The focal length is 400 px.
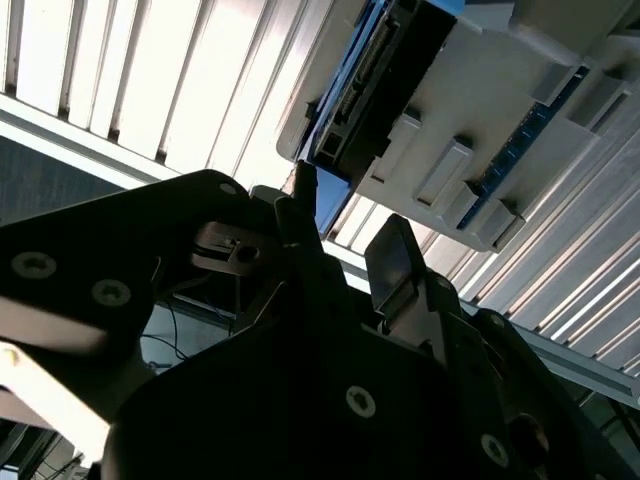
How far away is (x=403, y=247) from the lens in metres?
0.129

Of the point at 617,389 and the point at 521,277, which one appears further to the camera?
the point at 617,389

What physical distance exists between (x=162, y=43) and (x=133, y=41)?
21mm

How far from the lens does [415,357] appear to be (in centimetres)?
8.3

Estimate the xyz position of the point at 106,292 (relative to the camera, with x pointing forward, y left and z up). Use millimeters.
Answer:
(67, 36, -9)

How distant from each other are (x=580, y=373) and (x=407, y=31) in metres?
0.437

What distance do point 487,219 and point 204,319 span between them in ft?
3.686

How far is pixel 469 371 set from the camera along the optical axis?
80 millimetres

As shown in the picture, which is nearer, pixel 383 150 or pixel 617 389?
pixel 383 150

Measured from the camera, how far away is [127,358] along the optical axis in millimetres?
68

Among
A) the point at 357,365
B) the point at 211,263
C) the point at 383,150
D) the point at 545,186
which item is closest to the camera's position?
the point at 357,365

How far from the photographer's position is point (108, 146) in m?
0.319

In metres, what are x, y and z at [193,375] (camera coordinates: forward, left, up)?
(0.063, 0.020, -0.022)

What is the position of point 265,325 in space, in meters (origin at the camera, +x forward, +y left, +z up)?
(0.080, 0.011, -0.018)

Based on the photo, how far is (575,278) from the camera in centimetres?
36.4

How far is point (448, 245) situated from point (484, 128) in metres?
0.107

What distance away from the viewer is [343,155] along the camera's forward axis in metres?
0.157

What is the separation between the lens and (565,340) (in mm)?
402

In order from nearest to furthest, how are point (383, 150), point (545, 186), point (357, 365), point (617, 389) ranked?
point (357, 365)
point (383, 150)
point (545, 186)
point (617, 389)

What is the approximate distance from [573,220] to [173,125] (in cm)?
34.0

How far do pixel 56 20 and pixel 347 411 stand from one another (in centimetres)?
33.4

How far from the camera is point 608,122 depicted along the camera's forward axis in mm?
267

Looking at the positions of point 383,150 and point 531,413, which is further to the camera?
point 383,150
